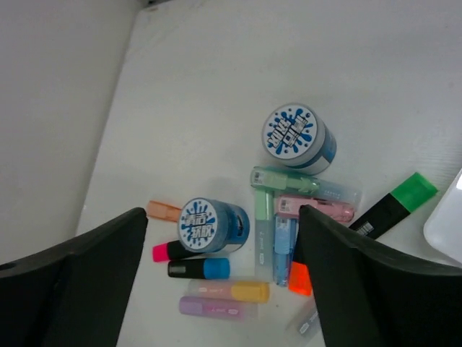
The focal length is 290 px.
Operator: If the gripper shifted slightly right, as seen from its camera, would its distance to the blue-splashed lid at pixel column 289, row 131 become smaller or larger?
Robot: smaller
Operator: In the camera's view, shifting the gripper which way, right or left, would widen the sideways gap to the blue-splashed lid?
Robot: left
